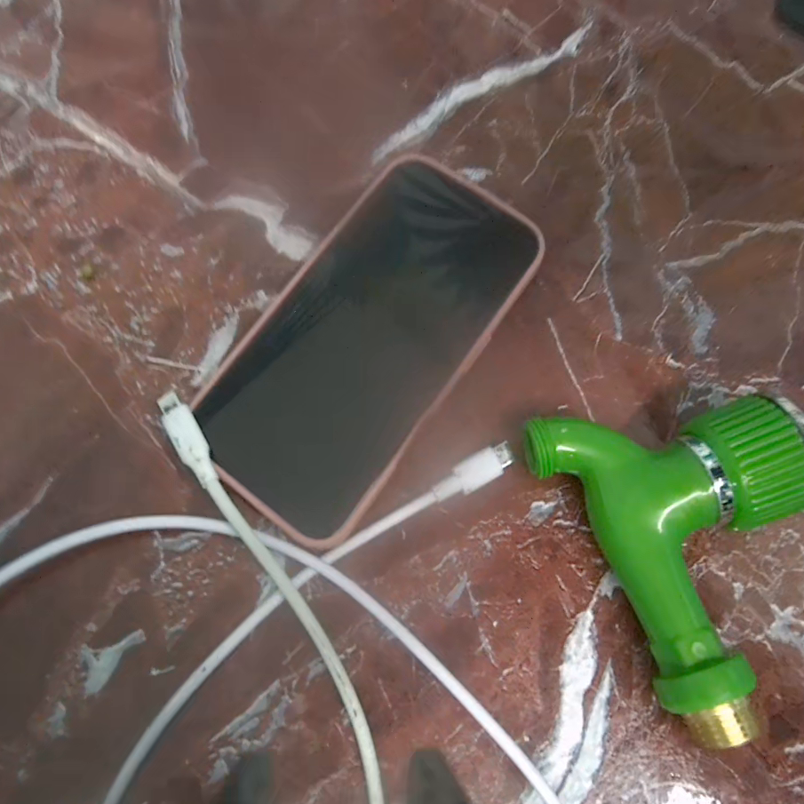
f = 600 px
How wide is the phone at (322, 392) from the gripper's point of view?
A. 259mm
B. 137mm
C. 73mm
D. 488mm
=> C
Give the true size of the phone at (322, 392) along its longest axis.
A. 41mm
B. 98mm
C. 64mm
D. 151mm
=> D
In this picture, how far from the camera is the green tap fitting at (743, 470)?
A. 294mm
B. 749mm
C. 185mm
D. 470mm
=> C
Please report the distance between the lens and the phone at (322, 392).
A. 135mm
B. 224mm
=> B
